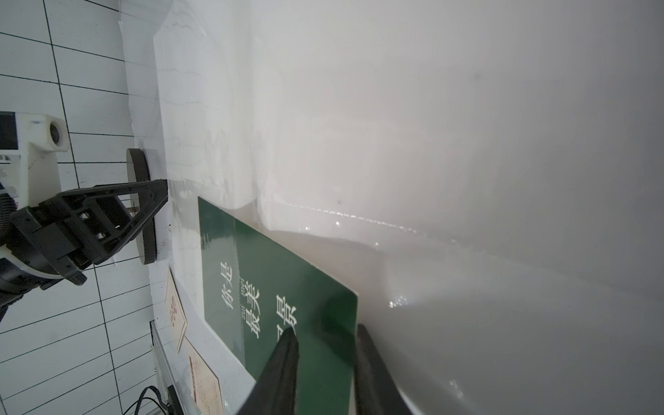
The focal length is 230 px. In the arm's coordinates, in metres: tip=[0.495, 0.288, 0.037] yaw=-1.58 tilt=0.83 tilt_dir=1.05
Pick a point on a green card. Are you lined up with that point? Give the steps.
Green card: at (266, 291)
Where the gripper would land if it went straight down: (330, 335)
Error right in the picture ≈ -0.049 m
Error up in the picture ≈ 0.003 m
Picture right, in the arm's axes = (cos(yaw), sin(yaw)) = (cos(-1.58), sin(-1.58)) = (-0.009, -1.000)
Picture up, in the arm's axes = (-sin(yaw), cos(yaw)) = (1.000, -0.009)
Move = error right × picture right + error up × picture up = -0.049 × (-0.009, -1.000) + 0.003 × (1.000, -0.009) = (0.003, 0.049) m
New position = tip + move = (0.495, 0.288) + (0.003, 0.049) = (0.498, 0.337) m
Length of the move = √(0.003² + 0.049²) = 0.049 m
Lined up (within 0.02 m)? 0.049 ≥ 0.02, so no
